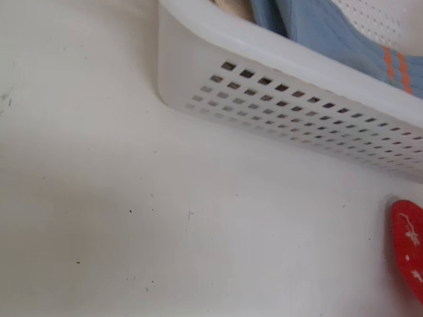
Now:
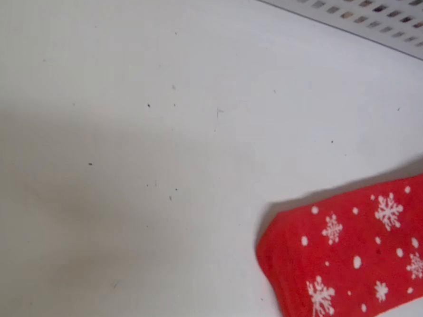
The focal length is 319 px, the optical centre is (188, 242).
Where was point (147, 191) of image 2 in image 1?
[127, 283]
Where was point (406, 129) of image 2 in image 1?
[351, 222]
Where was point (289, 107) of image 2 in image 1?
[250, 207]
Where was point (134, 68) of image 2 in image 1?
[119, 180]
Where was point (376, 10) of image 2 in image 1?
[316, 136]
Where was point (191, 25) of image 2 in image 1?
[168, 144]
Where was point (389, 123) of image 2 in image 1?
[337, 218]
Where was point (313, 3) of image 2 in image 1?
[267, 129]
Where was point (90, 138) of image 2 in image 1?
[79, 239]
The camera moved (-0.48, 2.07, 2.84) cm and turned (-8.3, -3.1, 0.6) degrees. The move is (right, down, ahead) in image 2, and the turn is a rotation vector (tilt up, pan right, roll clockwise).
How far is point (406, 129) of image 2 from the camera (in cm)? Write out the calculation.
Match in image 1: (351, 222)
Lens distortion: small, but non-square pixels can throw off triangulation
Depth by eye ≈ 23.0 cm
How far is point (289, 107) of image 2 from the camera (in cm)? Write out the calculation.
Match in image 1: (250, 207)
Lens distortion: small, but non-square pixels can throw off triangulation
Depth by eye ≈ 19.8 cm
